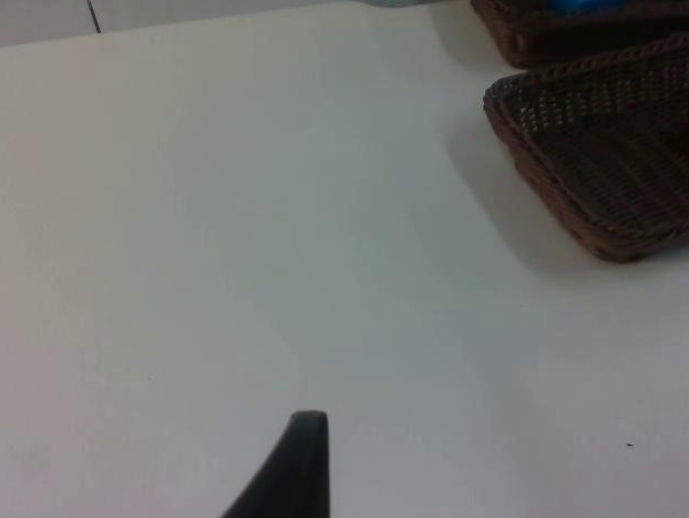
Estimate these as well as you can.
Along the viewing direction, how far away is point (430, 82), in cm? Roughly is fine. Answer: About 65 centimeters
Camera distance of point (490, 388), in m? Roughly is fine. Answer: About 0.44 meters
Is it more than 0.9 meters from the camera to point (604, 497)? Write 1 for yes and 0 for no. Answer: 0
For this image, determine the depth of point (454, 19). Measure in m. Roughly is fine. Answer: About 0.72 meters
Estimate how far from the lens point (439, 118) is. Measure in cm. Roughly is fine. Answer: About 62 centimeters
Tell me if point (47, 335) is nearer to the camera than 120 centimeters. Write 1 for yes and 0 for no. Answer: 1
